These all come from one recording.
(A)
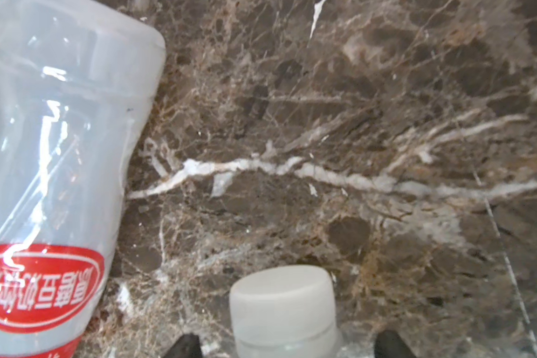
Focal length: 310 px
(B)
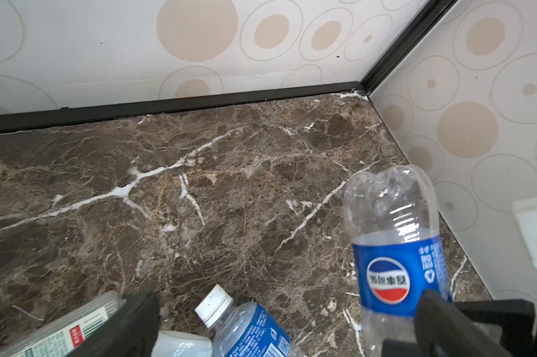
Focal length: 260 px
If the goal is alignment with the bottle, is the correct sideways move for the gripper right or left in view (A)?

left

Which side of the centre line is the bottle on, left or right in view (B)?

right

